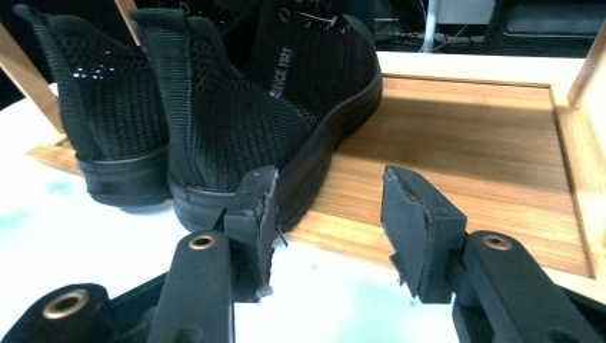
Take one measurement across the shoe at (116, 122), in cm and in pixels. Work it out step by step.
Actual size ≈ 11.4 cm
Edge pixels: (74, 18), (149, 203)
Size in the image = √((149 − 74)² + (203 − 18)²) = 200 px
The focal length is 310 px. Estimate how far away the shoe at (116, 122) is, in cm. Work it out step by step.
Distance from the camera = focal length × actual size ÷ size in the image = 310 × 11.4 ÷ 200 = 17.7 cm
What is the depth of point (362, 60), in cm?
25.2
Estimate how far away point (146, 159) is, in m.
0.197
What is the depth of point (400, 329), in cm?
14.9
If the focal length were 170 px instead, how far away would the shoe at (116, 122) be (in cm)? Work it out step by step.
Distance from the camera = focal length × actual size ÷ size in the image = 170 × 11.4 ÷ 200 = 9.7 cm
